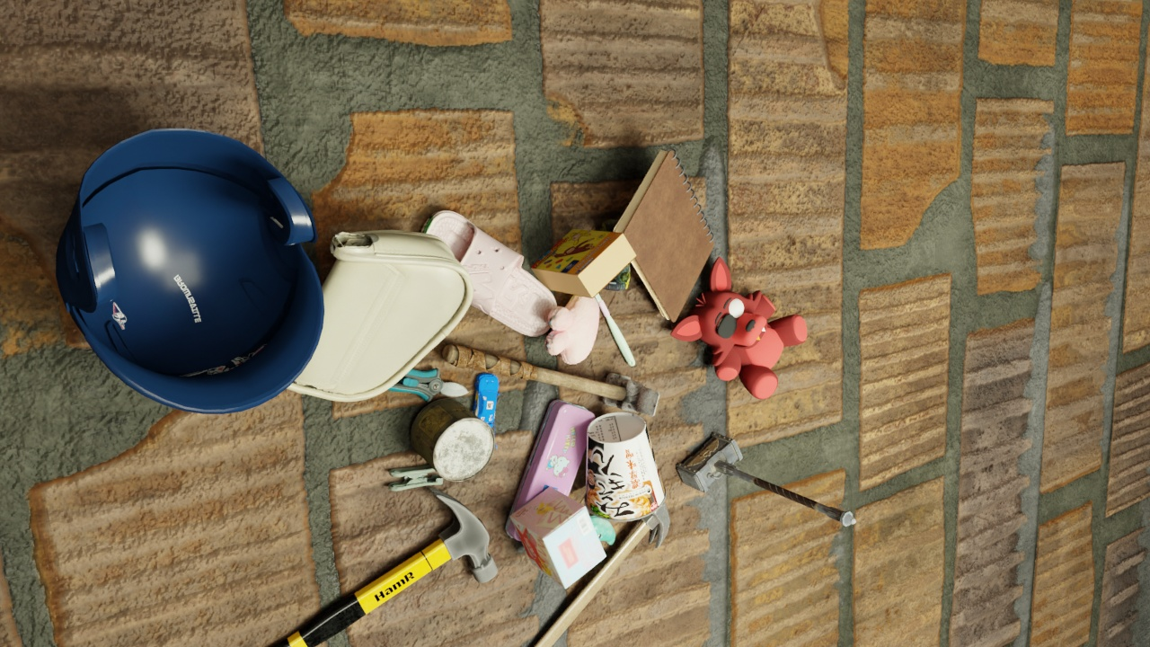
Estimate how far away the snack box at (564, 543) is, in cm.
116.0
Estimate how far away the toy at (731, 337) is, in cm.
132.7
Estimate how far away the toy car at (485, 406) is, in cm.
113.3
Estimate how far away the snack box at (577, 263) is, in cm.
113.9
